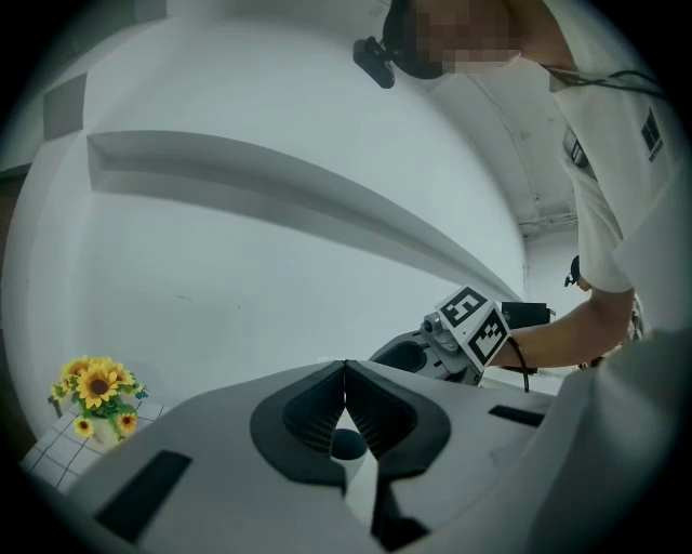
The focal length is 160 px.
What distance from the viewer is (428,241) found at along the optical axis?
755mm

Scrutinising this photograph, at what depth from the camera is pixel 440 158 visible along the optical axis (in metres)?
0.71

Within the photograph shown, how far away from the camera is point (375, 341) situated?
65.9cm

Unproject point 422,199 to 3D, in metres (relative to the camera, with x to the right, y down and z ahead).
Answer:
(0.316, -0.316, 0.597)

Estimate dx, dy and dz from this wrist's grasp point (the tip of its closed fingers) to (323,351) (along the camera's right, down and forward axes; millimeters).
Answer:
(-86, 220, 452)

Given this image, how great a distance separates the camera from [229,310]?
0.44 metres

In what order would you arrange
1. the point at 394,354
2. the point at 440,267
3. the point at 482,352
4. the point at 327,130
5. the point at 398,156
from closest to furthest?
the point at 482,352, the point at 394,354, the point at 327,130, the point at 398,156, the point at 440,267

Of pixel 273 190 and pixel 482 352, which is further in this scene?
pixel 273 190

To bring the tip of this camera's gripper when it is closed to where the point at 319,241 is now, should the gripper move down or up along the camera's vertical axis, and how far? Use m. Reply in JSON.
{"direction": "up", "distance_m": 0.176}

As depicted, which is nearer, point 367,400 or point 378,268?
point 367,400

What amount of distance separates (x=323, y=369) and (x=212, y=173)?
0.67m

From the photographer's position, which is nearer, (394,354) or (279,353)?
(394,354)

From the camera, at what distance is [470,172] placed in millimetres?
898

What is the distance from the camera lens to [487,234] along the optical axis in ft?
3.03

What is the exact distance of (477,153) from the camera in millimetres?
1072

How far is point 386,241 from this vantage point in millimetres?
688

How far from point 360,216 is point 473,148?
1.50 metres

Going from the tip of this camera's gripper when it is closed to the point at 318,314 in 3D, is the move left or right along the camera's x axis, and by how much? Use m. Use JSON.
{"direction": "left", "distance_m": 0.101}

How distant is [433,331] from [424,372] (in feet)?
0.18

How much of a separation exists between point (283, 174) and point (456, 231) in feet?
2.63

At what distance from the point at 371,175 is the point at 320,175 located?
168mm

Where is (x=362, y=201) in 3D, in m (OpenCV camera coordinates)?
(0.063, -0.270, 0.556)

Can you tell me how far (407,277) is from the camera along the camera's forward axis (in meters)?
0.74

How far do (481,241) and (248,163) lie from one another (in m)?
1.28

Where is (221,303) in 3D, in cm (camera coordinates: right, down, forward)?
(-37.9, 8.3, 42.5)

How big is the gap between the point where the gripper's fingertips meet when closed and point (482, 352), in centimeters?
14.7

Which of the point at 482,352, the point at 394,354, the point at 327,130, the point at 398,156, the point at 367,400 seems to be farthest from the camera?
the point at 398,156
